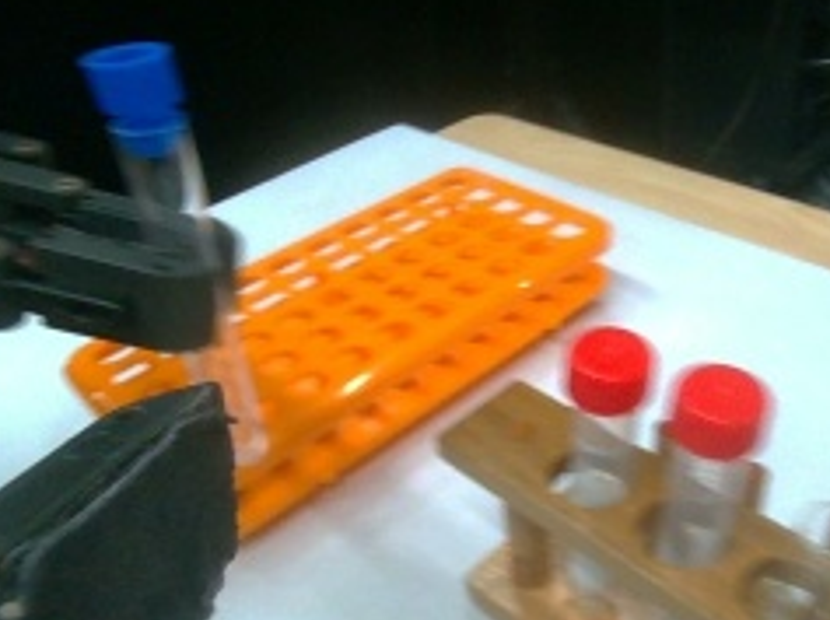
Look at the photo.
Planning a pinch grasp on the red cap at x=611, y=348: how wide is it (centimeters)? 1.8 cm.
